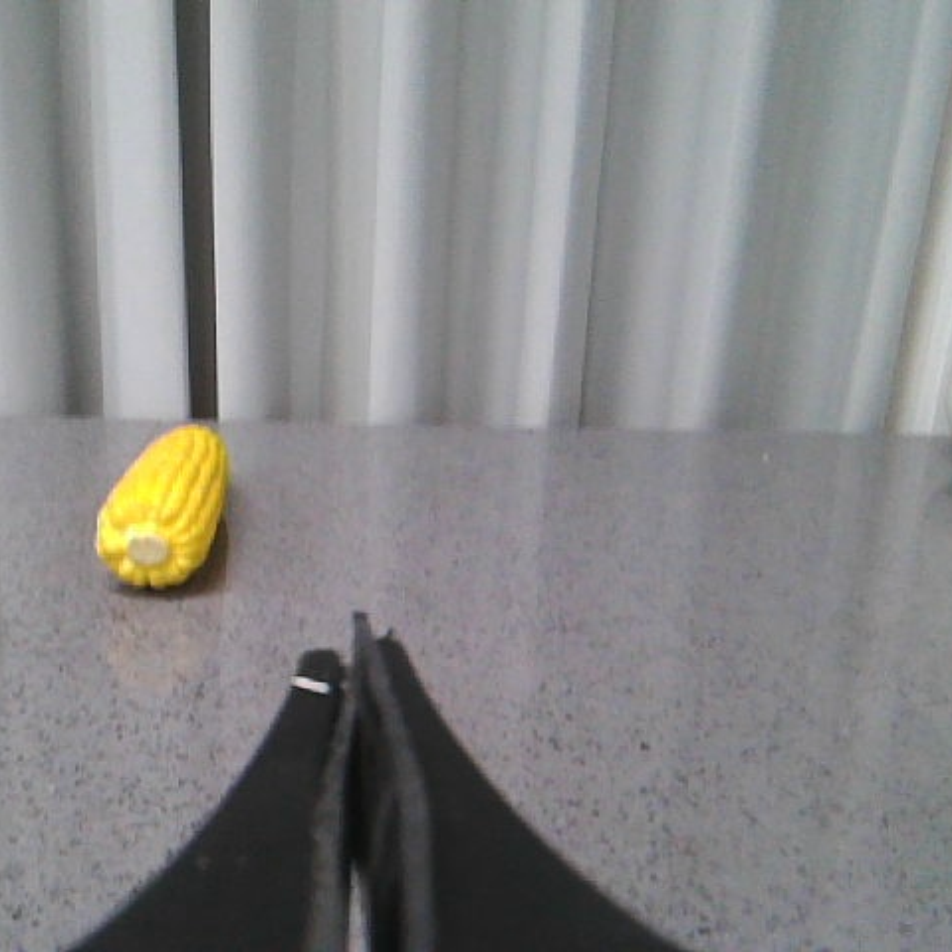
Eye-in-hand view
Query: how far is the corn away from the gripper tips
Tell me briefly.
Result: Straight-line range from the fingertips to the corn: 12.6 inches.
